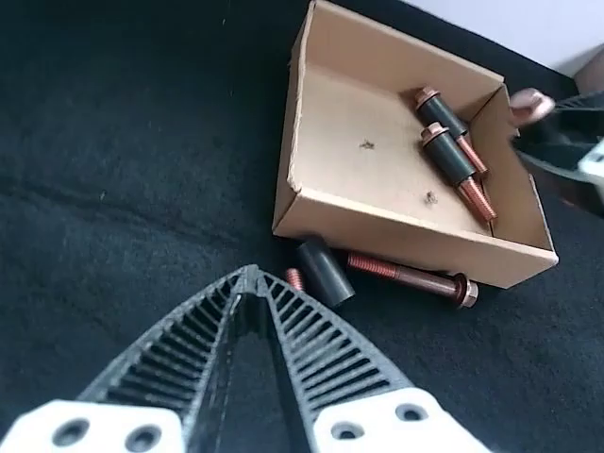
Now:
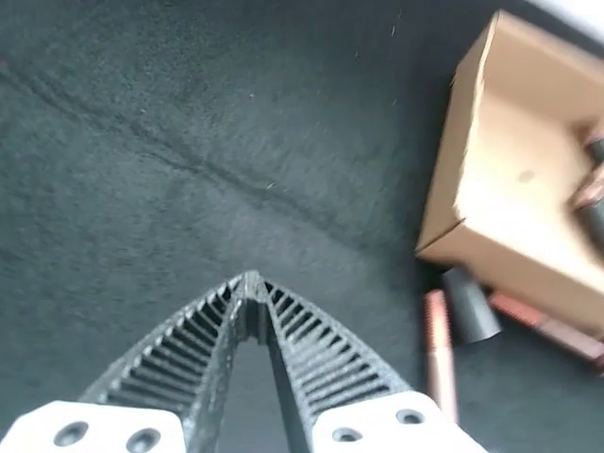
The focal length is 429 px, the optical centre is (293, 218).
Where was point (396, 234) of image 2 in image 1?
[248, 220]
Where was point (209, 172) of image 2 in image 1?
[27, 192]
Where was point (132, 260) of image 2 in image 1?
out of view
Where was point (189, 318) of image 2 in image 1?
on the gripper
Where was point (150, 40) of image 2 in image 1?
out of view
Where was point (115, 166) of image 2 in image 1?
out of view
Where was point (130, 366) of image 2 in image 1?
on the gripper
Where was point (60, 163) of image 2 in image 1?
out of view
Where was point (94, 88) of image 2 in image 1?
out of view
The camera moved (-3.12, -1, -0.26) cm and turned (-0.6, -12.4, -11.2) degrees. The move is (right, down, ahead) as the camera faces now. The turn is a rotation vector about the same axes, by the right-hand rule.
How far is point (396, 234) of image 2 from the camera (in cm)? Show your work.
Same point in image 1: (248, 220)
Lens distortion: small
With the camera's turn undone = (248, 220) rotated by (0.6, 12.4, 11.2) degrees = (342, 216)
Shift in x = 342 - 396 = -54 px
Pixels from centre = 342 - 293 = 49 px
Depth = (focal length * move right - pixels from centre * move ahead) / shift = (429 * (-3.12) - 49 * (-0.26)) / (-54) = (-1338.48 - (-12.74)) / (-54) = -1325.74 / (-54) = 24.6 cm
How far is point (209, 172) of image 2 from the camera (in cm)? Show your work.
Same point in image 1: (27, 192)
Lens distortion: small
With the camera's turn undone = (27, 192) rotated by (0.6, 12.4, 11.2) degrees = (150, 152)
Shift in x = 150 - 209 = -59 px
Pixels from centre = 150 - 293 = -143 px
Depth = (focal length * move right - pixels from centre * move ahead) / shift = (429 * (-3.12) - (-143) * (-0.26)) / (-59) = (-1338.48 - 37.18) / (-59) = -1375.66 / (-59) = 23.3 cm
